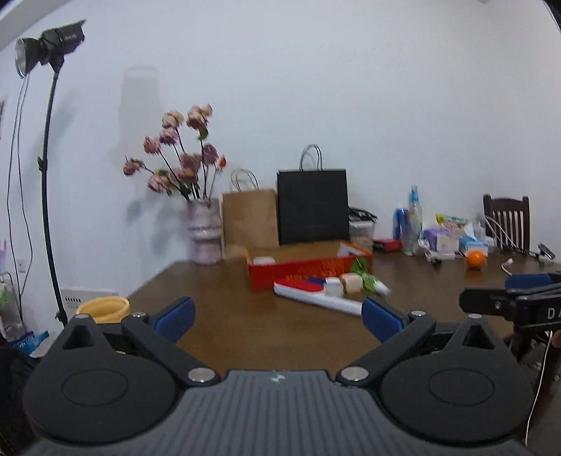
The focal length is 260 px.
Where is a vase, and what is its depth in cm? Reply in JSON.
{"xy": [205, 222], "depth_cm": 90.5}
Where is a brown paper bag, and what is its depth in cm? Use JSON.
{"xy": [248, 213], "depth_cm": 96.8}
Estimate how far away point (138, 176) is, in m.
0.98
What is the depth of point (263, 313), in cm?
50.1
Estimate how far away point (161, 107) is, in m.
0.95
